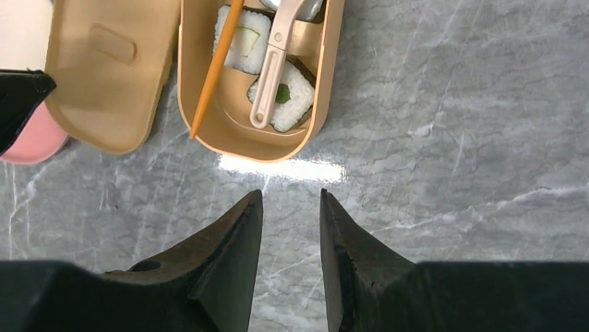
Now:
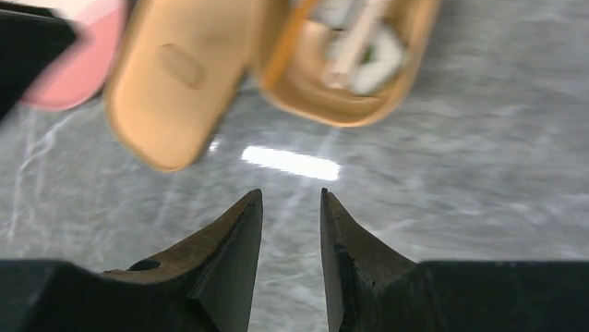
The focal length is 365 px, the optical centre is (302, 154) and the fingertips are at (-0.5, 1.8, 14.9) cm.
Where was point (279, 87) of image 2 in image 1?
[209, 127]
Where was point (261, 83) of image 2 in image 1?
[188, 128]
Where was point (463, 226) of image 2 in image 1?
[402, 239]
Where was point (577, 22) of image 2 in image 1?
[469, 45]
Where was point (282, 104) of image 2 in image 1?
[211, 147]
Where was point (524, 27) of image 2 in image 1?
[424, 53]
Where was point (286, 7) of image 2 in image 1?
[210, 57]
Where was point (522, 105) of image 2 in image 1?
[434, 124]
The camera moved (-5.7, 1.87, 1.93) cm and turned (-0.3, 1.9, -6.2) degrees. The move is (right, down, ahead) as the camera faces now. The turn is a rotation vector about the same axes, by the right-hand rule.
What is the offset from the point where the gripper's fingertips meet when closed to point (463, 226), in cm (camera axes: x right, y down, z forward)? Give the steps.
Same point in image 1: (402, 239)
Lens distortion: small
Without the rotation = (402, 239) rotated by (0.3, -1.9, 6.2) degrees = (379, 246)
Disparity in x = 379 - 463 = -84 px
Pixels from centre = 379 - 302 = 77 px
Depth = (focal length * move right - pixels from centre * move ahead) / disparity = (365 * (-5.7) - 77 * 1.93) / (-84) = (-2080.5 - 148.61) / (-84) = -2229.11 / (-84) = 26.5 cm
Right of the camera = (x - centre x) * depth / focal length = (463 - 302) * 26.5 / 365 = 11.7 cm
Down from the camera = (y - centre y) * depth / focal length = (226 - 154) * 26.5 / 365 = 5.2 cm
Offset = (right, down, depth) - fingertips = (11.7, 5.2, 26.5) - (-0.5, 1.8, 14.9) = (12.2, 3.4, 11.6) cm
Is that point where the fingertips would close? no
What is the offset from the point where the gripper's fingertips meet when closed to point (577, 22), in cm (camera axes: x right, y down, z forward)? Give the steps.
Same point in image 1: (469, 45)
Lens distortion: small
Without the rotation = (469, 45) rotated by (0.3, -1.9, 6.2) degrees = (465, 62)
Disparity in x = 465 - 577 = -112 px
Pixels from centre = 465 - 302 = 163 px
Depth = (focal length * move right - pixels from centre * move ahead) / disparity = (365 * (-5.7) - 163 * 1.93) / (-112) = (-2080.5 - 314.59) / (-112) = -2395.09 / (-112) = 21.4 cm
Right of the camera ~ 16.4 cm
Down from the camera ~ -7.8 cm
Offset = (right, down, depth) - fingertips = (16.4, -7.8, 21.4) - (-0.5, 1.8, 14.9) = (16.9, -9.6, 6.5) cm
Is that point where the fingertips would close? no
